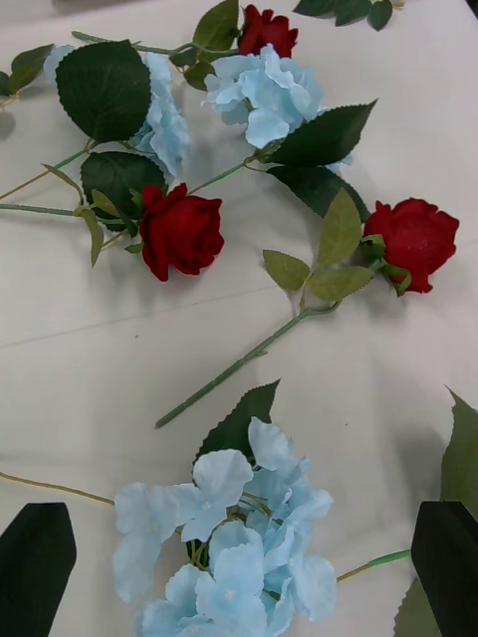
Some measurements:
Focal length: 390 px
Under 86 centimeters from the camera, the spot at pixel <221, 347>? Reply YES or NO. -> YES
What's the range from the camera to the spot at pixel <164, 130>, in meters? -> I'd estimate 0.398 meters.
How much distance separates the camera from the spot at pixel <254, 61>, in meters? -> I'd estimate 0.351 meters.
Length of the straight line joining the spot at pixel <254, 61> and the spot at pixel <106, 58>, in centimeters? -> Around 14.3 centimeters, point to point.
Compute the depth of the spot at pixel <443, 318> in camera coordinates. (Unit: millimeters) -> About 363 millimeters from the camera.
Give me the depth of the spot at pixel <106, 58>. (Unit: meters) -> 0.371 meters from the camera.
